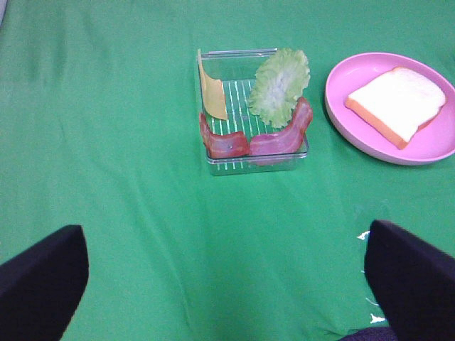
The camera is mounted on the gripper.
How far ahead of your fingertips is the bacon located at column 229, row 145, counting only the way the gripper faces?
36.9 cm.
